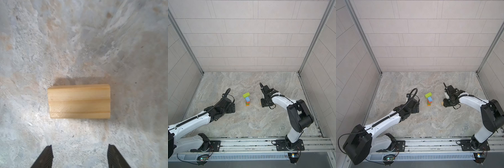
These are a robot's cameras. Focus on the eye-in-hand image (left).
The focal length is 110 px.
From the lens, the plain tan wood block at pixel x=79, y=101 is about 107 mm away.
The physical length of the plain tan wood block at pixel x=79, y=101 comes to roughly 60 mm.
